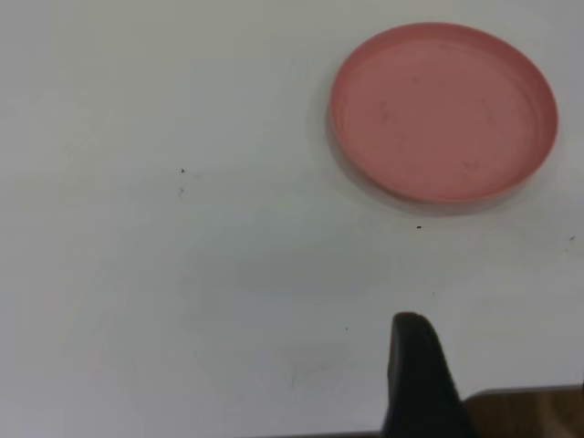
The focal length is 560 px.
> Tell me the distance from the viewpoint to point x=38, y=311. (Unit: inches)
~17.2 inches
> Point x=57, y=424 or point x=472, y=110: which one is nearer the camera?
Point x=57, y=424
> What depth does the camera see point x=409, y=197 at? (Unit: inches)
~18.5 inches
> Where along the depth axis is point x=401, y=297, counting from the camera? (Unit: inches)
~17.1 inches
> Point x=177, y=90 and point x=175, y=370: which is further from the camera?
Point x=177, y=90
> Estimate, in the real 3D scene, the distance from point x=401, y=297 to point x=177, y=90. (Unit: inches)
~11.2 inches
